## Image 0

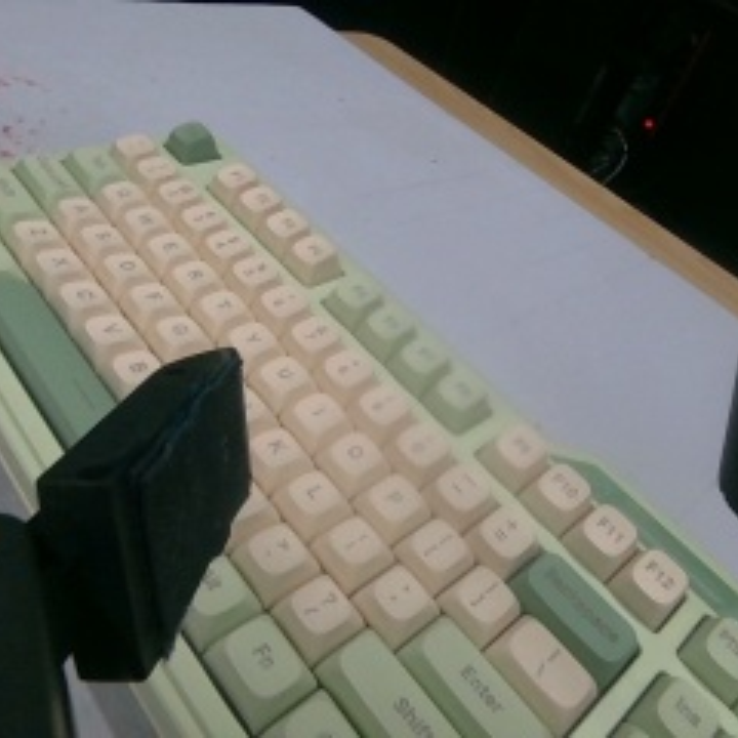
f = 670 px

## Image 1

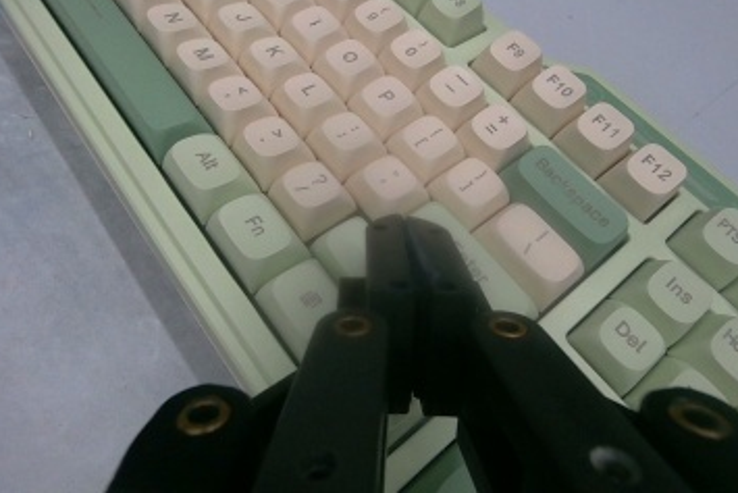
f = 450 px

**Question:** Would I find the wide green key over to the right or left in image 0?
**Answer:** right

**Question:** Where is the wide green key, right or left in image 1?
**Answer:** right

